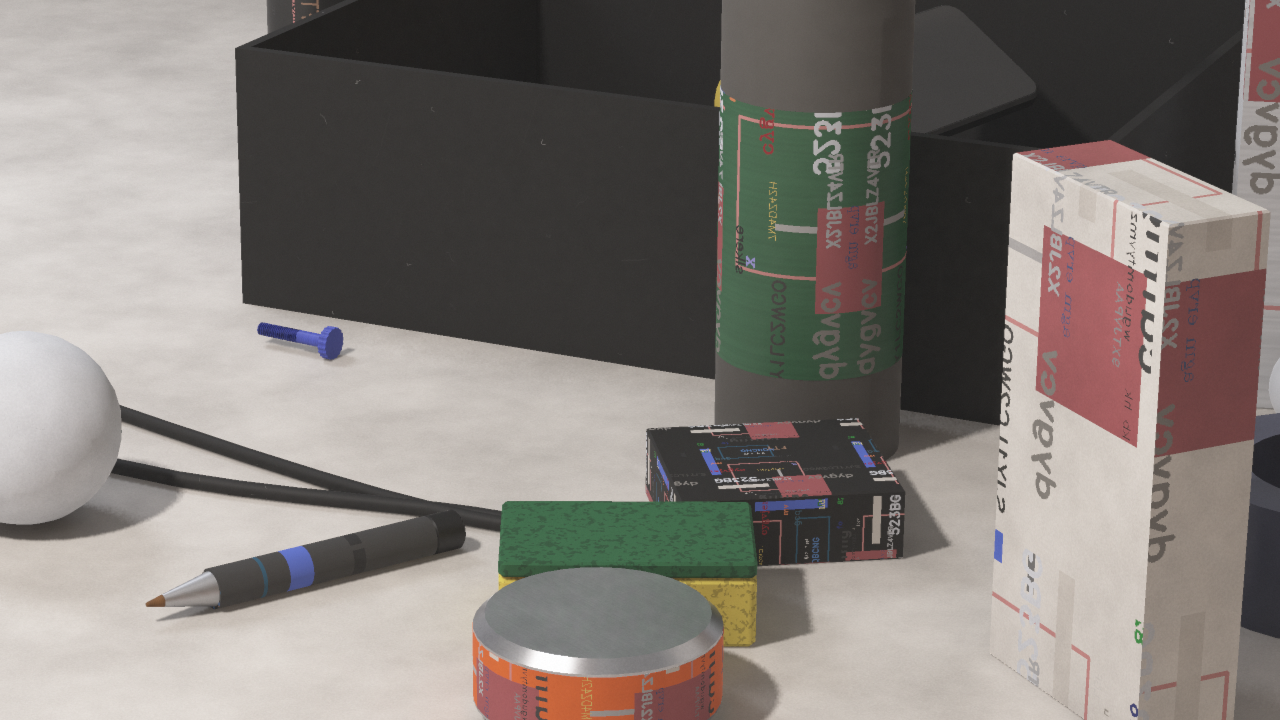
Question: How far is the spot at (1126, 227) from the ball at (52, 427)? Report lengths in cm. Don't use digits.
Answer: Forty-two centimetres.

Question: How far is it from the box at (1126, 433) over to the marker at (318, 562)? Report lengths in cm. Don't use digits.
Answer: Thirty-two centimetres.

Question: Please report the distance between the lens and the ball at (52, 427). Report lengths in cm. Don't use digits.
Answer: One hundred thirty centimetres.

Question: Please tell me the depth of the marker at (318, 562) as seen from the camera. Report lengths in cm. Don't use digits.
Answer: One hundred twenty-eight centimetres.

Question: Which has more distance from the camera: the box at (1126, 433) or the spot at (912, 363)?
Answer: The spot at (912, 363).

